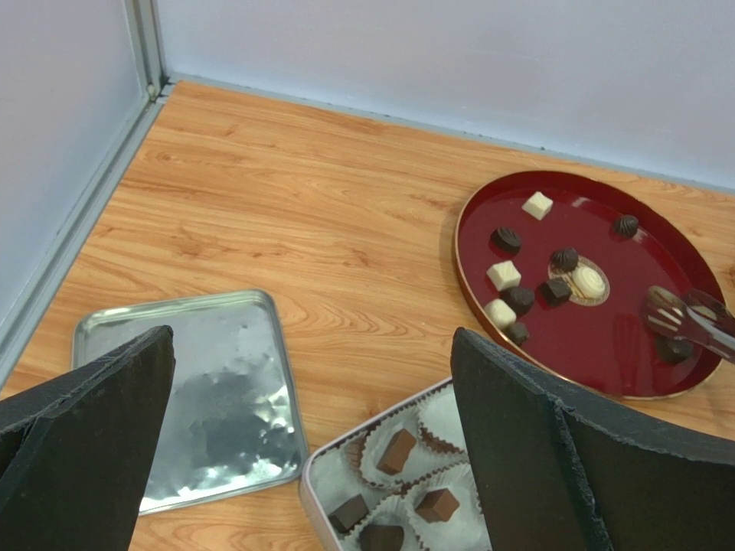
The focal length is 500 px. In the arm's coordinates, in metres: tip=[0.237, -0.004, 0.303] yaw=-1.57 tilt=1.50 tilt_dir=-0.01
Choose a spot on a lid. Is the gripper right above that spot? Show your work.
Lid: at (231, 452)
Going straight down, the gripper lands at: (273, 525)
Offset right in the image ≈ -0.037 m
Offset up in the image ≈ 0.054 m
Image right, in the arm's axes = (cos(yaw), sin(yaw)) = (cos(-1.57), sin(-1.57)) = (0.001, -1.000)
Image up, in the arm's axes = (-sin(yaw), cos(yaw)) = (1.000, 0.001)
Move = offset right × image right + offset up × image up = -0.037 × (0.001, -1.000) + 0.054 × (1.000, 0.001) = (0.054, 0.037) m
Goal = tip + move = (0.237, -0.004) + (0.054, 0.037) = (0.291, 0.033) m
Length of the move = √(0.054² + 0.037²) = 0.065 m
Lined up (within 0.02 m)? 0.065 ≥ 0.02, so no
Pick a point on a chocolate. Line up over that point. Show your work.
Chocolate: at (439, 506)
Going straight down, the gripper lands at: (273, 525)
Offset right in the image ≈ 0.123 m
Offset up in the image ≈ 0.010 m
Image right, in the arm's axes = (cos(yaw), sin(yaw)) = (cos(-1.57), sin(-1.57)) = (0.001, -1.000)
Image up, in the arm's axes = (-sin(yaw), cos(yaw)) = (1.000, 0.001)
Move = offset right × image right + offset up × image up = 0.123 × (0.001, -1.000) + 0.010 × (1.000, 0.001) = (0.010, -0.123) m
Goal = tip + move = (0.237, -0.004) + (0.010, -0.123) = (0.247, -0.127) m
Length of the move = √(0.010² + (-0.123)²) = 0.123 m
Lined up already (within 0.02 m)? 0.123 ≥ 0.02, so no
